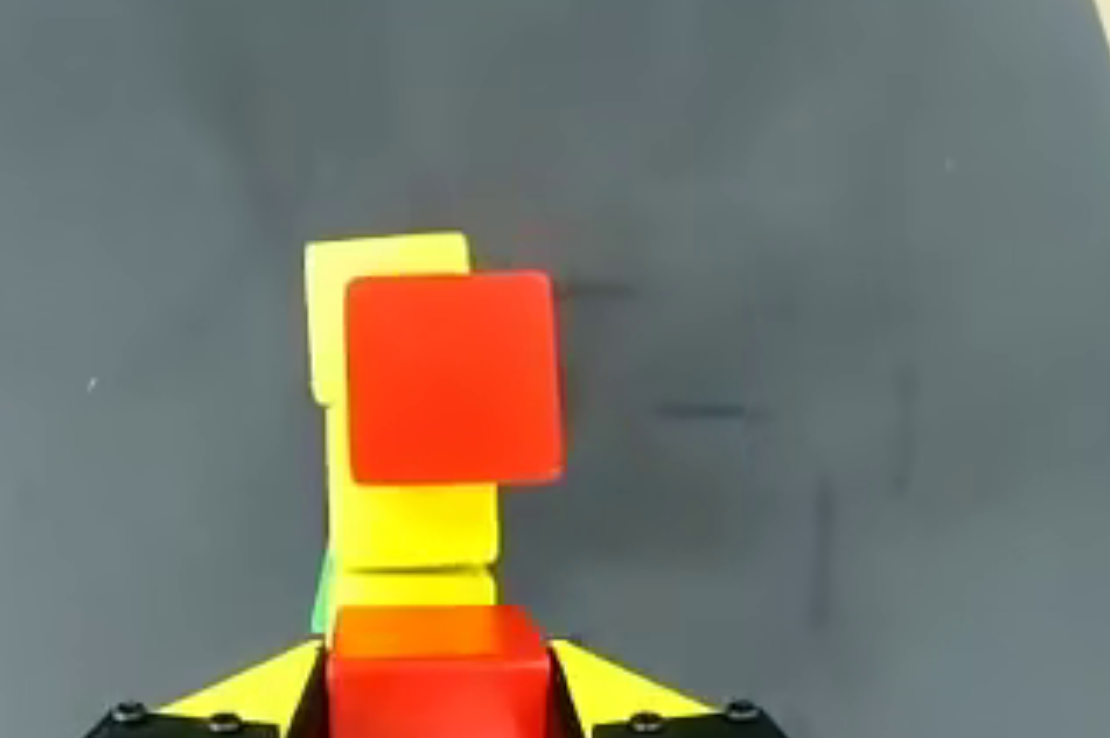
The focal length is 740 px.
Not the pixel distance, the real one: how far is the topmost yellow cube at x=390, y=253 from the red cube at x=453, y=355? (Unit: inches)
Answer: Approx. 1.5 in.
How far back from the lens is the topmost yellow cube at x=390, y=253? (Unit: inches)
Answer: Approx. 5.4 in.
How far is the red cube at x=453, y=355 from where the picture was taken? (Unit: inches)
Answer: Approx. 4.1 in.
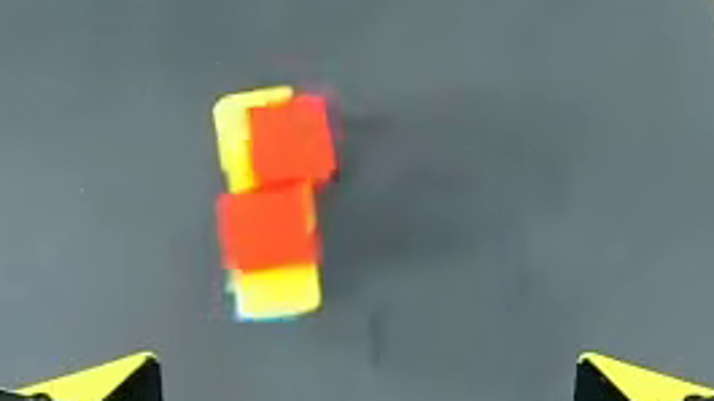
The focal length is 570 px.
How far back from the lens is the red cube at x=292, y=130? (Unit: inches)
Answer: Approx. 8.1 in.
